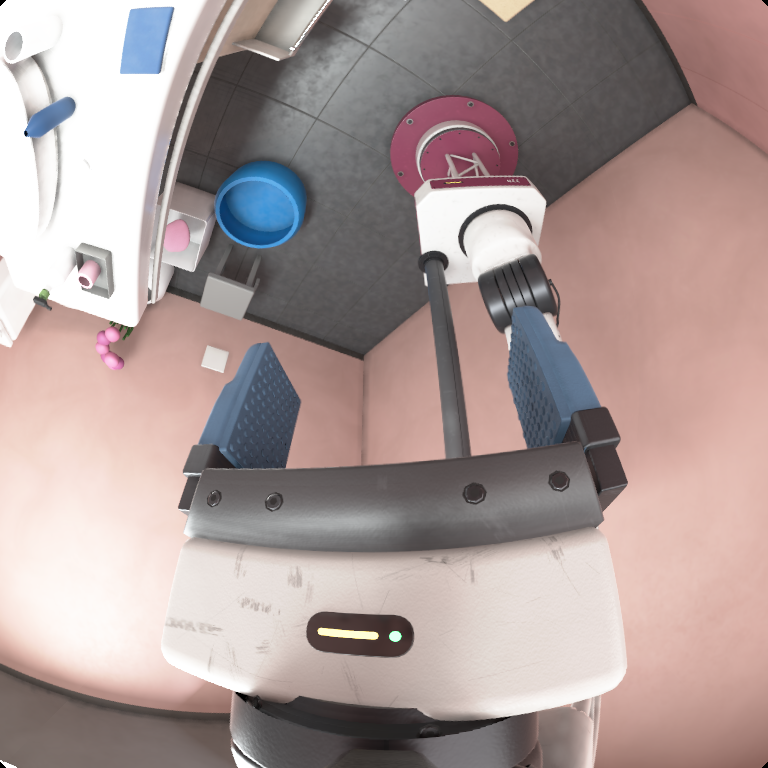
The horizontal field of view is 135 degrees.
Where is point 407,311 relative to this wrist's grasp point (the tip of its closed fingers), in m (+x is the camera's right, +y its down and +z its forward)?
(0.151, -0.469, 1.975)

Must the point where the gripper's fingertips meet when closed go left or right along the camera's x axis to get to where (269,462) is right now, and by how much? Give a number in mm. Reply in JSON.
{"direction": "left", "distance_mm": 47}

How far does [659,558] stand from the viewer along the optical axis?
61.5 centimetres

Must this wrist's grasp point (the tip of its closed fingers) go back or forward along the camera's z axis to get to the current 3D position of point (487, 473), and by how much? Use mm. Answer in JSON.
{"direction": "back", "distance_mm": 69}

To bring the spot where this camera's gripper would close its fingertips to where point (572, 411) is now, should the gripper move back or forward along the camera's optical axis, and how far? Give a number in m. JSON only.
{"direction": "back", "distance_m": 0.057}

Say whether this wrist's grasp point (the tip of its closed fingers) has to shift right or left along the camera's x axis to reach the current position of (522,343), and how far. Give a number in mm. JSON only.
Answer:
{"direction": "right", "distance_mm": 43}

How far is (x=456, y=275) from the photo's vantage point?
0.93m

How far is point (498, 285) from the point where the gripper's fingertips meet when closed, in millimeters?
598

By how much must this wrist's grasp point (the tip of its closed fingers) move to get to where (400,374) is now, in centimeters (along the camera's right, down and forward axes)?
(10.1, -5.0, 193.0)

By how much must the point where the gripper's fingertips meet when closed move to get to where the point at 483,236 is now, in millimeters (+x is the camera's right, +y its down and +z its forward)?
(235, -344, 570)

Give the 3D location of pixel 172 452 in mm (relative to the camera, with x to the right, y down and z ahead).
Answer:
(-1121, 363, 1445)

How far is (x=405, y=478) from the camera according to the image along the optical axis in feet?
0.21

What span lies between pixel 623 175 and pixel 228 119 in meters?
1.75

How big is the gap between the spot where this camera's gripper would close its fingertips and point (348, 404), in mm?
2161

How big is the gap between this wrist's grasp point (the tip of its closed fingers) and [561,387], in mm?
69

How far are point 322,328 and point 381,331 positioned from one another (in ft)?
1.38

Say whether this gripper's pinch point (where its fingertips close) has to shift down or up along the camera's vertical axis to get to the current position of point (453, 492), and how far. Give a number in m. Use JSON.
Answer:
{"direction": "down", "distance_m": 0.032}

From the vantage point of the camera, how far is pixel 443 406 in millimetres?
659

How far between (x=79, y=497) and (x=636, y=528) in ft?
7.55

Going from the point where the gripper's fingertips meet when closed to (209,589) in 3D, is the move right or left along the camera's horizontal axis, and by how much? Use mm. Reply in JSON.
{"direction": "left", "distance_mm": 41}
